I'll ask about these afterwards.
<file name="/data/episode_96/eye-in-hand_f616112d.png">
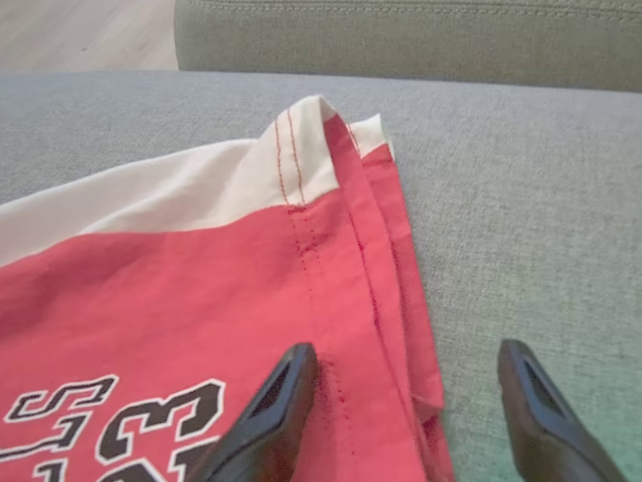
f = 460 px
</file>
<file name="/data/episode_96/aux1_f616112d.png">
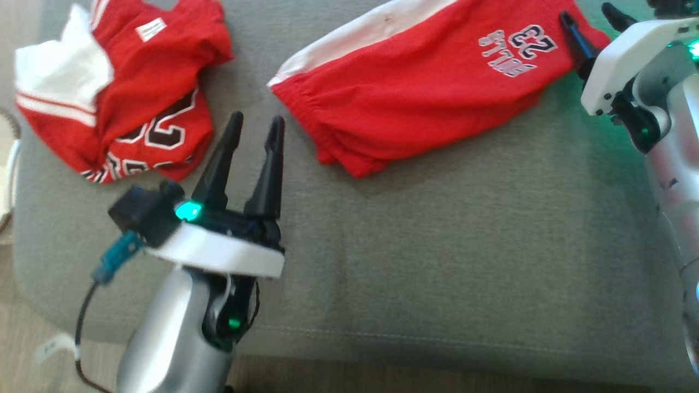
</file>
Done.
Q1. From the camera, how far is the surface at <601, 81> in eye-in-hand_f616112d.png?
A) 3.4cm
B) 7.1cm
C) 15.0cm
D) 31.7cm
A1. D) 31.7cm

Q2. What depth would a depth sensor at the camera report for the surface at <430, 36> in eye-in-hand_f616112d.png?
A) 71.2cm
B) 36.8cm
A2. B) 36.8cm

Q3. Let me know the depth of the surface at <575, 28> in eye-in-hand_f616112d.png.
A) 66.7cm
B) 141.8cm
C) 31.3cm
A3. C) 31.3cm

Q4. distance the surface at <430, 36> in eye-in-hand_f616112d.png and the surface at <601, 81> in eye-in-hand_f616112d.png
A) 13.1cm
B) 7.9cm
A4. A) 13.1cm

